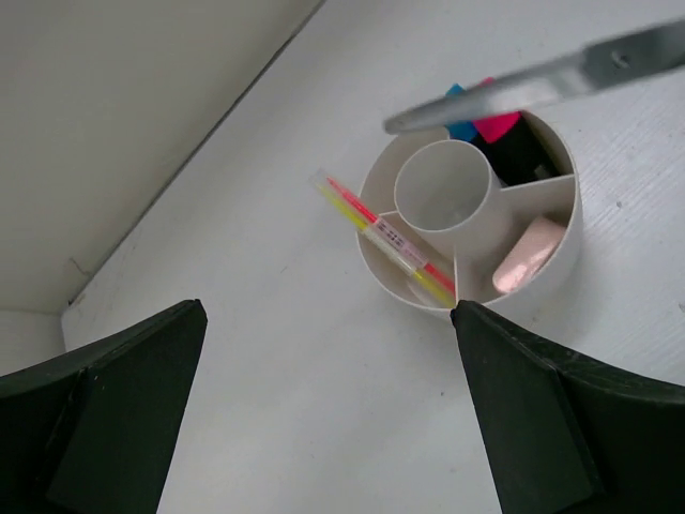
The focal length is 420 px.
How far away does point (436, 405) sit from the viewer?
33.6 cm

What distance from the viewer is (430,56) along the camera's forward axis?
17.24 inches

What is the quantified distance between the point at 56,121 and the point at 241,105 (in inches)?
9.00

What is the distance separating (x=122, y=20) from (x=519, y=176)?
0.473m

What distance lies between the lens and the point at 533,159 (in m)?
0.276

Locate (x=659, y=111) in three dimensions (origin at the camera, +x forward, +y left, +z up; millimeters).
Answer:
(310, -235, 113)

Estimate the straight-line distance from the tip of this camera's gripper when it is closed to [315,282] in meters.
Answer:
0.286

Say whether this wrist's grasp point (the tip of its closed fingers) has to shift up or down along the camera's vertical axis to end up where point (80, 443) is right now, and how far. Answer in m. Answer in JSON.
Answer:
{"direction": "down", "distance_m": 0.019}

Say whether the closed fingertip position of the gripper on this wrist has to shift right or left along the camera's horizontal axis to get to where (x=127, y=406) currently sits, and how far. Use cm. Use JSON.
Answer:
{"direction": "left", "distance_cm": 4.6}

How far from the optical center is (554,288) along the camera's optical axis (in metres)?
0.277

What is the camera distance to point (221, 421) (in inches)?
17.60

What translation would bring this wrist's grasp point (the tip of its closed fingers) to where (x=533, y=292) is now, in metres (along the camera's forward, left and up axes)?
(0.104, -0.120, -0.002)

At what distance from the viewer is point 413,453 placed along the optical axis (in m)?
0.335

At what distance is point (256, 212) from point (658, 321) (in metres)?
0.407

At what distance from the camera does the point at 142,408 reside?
10.6 centimetres

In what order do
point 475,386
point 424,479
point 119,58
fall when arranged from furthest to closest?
1. point 119,58
2. point 424,479
3. point 475,386

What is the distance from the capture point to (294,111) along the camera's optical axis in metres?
0.525

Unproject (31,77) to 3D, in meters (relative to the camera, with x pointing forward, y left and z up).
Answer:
(0.467, 0.354, 0.209)

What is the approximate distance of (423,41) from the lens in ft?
1.472

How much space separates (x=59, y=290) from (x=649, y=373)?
78.6 centimetres

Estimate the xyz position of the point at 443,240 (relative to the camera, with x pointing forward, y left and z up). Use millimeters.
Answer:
(254, -60, 14)

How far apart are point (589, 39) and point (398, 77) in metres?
0.180

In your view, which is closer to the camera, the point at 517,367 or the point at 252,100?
the point at 517,367

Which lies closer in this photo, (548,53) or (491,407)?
(491,407)

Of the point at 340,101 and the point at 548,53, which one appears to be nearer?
the point at 548,53

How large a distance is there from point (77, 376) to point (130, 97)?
0.557 m

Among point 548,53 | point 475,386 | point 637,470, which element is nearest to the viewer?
point 637,470
